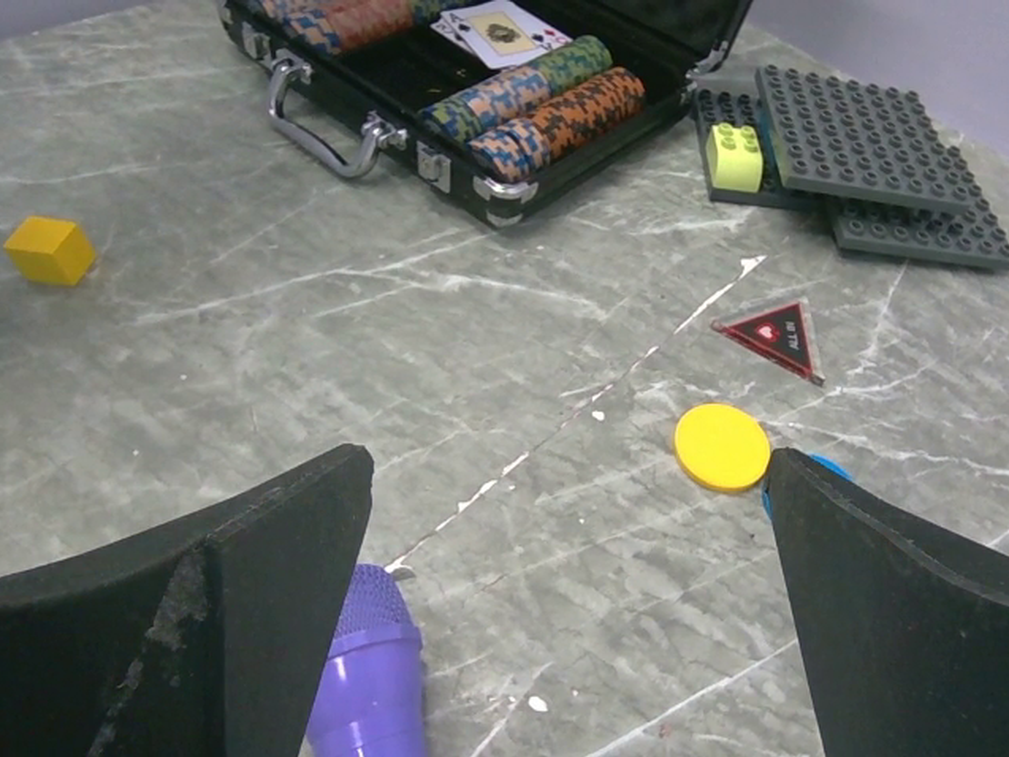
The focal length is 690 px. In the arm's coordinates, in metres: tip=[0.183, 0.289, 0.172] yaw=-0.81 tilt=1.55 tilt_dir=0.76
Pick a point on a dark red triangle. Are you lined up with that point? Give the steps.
Dark red triangle: pixel (772, 336)
Spot straight below the gripper: (536, 679)
Error right in the image ≈ 0.127 m
Error up in the image ≈ 0.195 m
Image right, in the arm's axes = (cos(yaw), sin(yaw)) = (cos(-0.81), sin(-0.81)) = (0.689, -0.724)
Image up, in the arm's axes = (-sin(yaw), cos(yaw)) = (0.724, 0.689)
Move = error right × image right + error up × image up = 0.127 × (0.689, -0.724) + 0.195 × (0.724, 0.689) = (0.229, 0.042) m
Goal = tip + move = (0.183, 0.289) + (0.229, 0.042) = (0.412, 0.331) m
Distance to move = √(0.229² + 0.042²) = 0.233 m
Lined up (within 0.02 m)? 0.233 ≥ 0.02, so no
